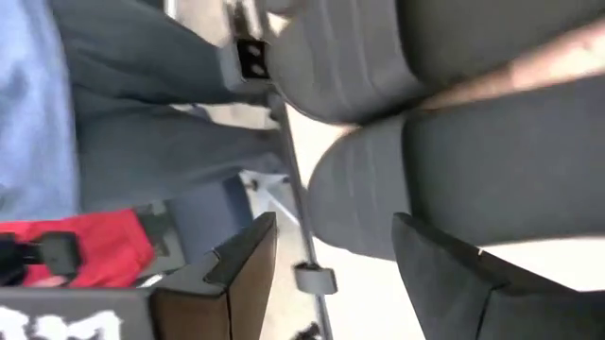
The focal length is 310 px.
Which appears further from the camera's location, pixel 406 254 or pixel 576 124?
pixel 576 124

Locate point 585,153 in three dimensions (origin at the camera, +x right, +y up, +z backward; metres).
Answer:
(0.131, 0.009, -0.140)

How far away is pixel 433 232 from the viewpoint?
0.277ft

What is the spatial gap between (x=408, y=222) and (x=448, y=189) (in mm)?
106

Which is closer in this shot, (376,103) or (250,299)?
(250,299)

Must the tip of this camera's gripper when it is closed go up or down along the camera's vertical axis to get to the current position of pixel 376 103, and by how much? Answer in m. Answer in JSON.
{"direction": "up", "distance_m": 0.064}

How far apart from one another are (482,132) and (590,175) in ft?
0.163

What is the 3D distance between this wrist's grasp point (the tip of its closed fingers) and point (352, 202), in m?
0.117

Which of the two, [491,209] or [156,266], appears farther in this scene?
[156,266]

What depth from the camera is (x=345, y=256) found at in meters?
0.304

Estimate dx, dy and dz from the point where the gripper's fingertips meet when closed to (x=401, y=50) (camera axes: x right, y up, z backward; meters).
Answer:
(0.045, 0.088, -0.064)

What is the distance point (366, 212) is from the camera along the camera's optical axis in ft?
0.693

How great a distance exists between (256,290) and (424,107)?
6.80 inches

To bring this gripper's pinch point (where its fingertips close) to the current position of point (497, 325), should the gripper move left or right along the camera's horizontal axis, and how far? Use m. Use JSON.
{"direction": "right", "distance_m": 0.025}

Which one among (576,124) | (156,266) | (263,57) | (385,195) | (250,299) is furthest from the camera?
(156,266)

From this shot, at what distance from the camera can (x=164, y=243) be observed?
1.157 metres

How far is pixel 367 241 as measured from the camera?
0.710 ft

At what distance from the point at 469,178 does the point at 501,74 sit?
6.1cm

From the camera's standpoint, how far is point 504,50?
15.0cm

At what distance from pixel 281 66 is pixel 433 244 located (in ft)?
0.689

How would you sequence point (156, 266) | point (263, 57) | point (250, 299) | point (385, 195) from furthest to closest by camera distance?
point (156, 266) > point (263, 57) > point (385, 195) > point (250, 299)

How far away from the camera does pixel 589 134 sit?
0.138m

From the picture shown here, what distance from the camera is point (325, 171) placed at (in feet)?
0.823

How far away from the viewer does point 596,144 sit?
0.137 metres

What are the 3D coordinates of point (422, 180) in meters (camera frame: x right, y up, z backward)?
(0.075, -0.006, -0.192)

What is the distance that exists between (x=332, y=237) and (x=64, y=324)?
8.95 inches

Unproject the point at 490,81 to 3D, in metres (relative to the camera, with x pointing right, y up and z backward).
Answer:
(0.107, 0.052, -0.173)
